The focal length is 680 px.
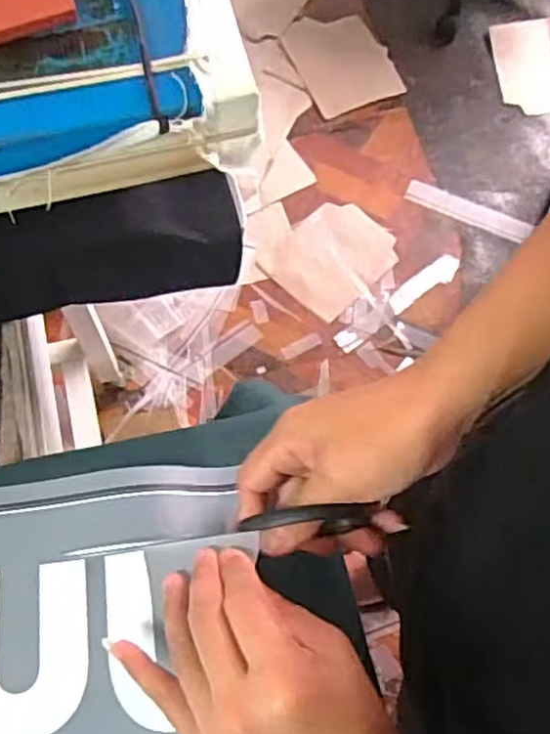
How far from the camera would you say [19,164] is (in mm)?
383

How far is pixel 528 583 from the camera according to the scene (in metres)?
0.328

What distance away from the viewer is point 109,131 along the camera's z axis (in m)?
0.384

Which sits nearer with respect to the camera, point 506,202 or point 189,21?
point 189,21

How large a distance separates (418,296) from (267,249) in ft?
1.100

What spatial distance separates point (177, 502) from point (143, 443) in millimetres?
47

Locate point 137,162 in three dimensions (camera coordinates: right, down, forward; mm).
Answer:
(-81, -118, 408)

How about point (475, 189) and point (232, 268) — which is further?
point (475, 189)

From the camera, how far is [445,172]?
63.48 inches

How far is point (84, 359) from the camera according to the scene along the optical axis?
1.155 metres

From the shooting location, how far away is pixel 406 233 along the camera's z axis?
1534mm

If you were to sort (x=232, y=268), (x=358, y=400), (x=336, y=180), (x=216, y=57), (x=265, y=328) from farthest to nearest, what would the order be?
(x=336, y=180) → (x=265, y=328) → (x=232, y=268) → (x=216, y=57) → (x=358, y=400)

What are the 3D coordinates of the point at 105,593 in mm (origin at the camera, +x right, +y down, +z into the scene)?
(-101, 135, 390)

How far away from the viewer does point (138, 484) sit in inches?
15.85

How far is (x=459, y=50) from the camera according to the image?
1.751 meters

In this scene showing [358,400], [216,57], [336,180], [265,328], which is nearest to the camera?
[358,400]

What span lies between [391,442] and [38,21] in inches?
12.24

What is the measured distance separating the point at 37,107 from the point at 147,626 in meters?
0.294

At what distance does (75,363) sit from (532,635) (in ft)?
3.154

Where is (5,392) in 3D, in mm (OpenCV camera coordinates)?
(-219, 21, 542)

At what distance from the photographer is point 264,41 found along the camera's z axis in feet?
5.653

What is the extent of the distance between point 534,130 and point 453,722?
1542mm

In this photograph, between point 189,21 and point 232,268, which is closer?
point 189,21
